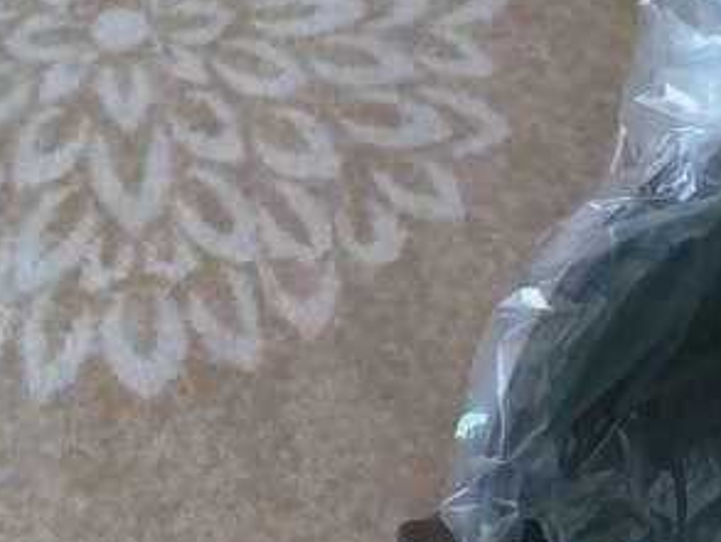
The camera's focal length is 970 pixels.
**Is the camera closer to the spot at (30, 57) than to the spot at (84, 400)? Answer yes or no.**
no

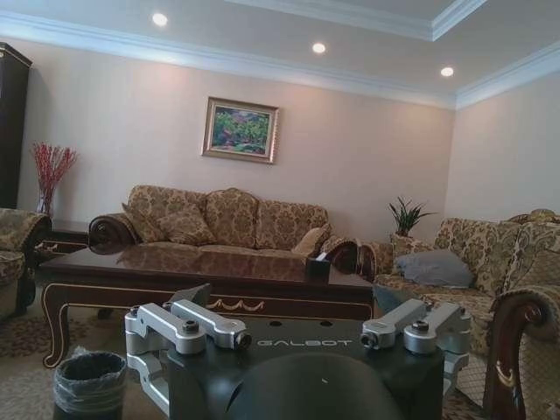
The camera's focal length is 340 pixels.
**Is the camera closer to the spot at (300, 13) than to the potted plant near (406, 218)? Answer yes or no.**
yes

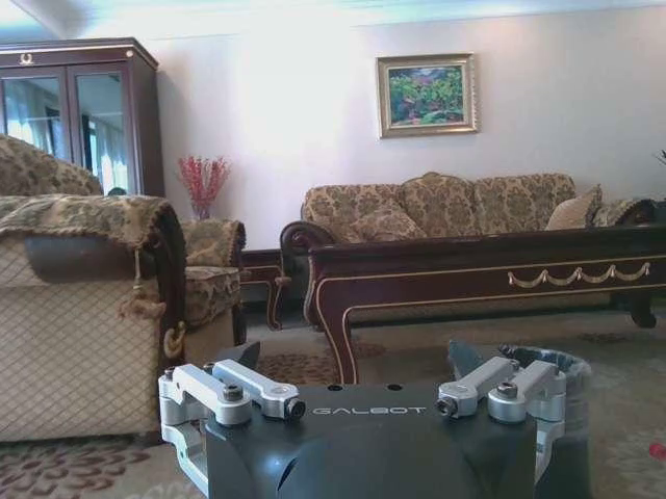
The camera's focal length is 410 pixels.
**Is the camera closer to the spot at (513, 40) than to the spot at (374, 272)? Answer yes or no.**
no

